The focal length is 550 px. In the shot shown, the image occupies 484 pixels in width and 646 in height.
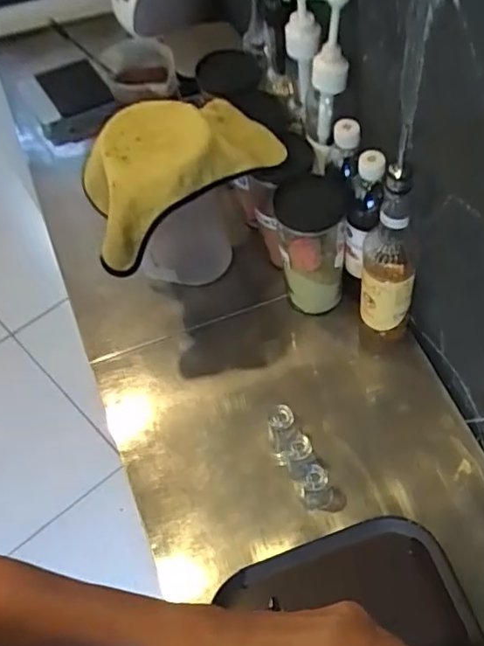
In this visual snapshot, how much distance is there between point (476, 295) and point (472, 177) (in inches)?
5.40

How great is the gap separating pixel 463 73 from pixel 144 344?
22.19 inches

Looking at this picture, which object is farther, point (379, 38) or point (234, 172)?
point (234, 172)

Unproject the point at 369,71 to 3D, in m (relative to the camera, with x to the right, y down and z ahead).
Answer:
(0.161, -0.282, 0.713)

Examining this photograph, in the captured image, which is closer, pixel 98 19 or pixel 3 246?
pixel 98 19

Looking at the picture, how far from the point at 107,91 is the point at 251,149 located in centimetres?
43.7

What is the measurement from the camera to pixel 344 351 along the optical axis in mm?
838

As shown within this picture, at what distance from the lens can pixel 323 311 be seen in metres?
0.871

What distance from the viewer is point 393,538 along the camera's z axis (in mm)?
651

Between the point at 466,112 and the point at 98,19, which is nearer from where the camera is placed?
the point at 466,112

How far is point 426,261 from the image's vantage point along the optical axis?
2.264ft

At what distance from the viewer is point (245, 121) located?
2.761 ft

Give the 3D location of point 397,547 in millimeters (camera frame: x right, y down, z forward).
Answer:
(200, 292, 651)

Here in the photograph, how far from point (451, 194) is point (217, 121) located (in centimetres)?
36.2

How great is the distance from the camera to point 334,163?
796mm

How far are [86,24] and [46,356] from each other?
0.919m

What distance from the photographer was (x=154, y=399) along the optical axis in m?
0.859

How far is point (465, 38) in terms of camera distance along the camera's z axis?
0.510 metres

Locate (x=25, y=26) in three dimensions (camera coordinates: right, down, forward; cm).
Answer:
(-35.6, -49.6, 124.2)

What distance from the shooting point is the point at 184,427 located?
2.613 ft

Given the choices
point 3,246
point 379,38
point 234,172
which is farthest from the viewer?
point 3,246

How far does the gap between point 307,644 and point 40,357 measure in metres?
1.770

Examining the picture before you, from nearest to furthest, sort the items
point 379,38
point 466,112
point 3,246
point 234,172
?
point 466,112
point 379,38
point 234,172
point 3,246
